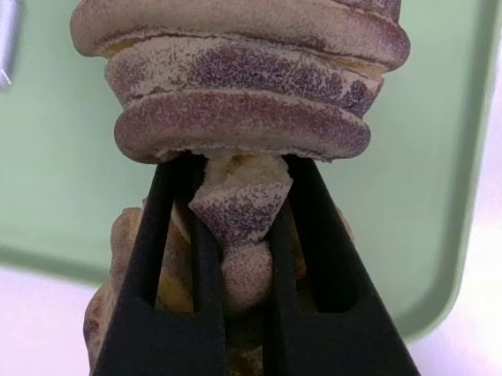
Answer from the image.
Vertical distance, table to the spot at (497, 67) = 0.000 meters
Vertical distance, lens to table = 0.260 meters
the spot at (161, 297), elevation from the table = 0.183 meters
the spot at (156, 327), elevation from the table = 0.191 meters
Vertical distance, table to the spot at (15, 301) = 0.000 meters
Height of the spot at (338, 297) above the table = 0.173 meters
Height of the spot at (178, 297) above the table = 0.182 meters
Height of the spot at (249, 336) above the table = 0.174 meters
